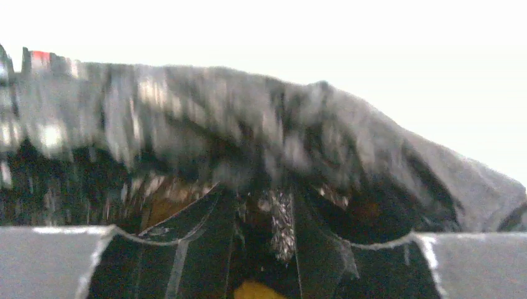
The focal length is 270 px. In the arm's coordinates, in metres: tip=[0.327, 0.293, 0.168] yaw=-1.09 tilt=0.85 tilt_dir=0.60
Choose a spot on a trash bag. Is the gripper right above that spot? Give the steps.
Trash bag: pixel (319, 214)
Going straight down, the gripper lands at: (264, 178)
Offset right in the image ≈ 0.027 m
Offset up in the image ≈ -0.002 m
Image right, in the arm's axes = (cos(yaw), sin(yaw)) = (cos(-1.09), sin(-1.09)) = (0.462, -0.887)
Image up, in the arm's axes = (-sin(yaw), cos(yaw)) = (0.887, 0.462)
Move = offset right * image right + offset up * image up = 0.027 * (0.462, -0.887) + (-0.002) * (0.887, 0.462) = (0.011, -0.025) m
Target = tip + move = (0.327, 0.293) + (0.011, -0.025) = (0.338, 0.268) m
Length of the move = sqrt(0.011^2 + (-0.025)^2) = 0.027 m
Lined up (within 0.02 m)? 0.027 >= 0.02, so no
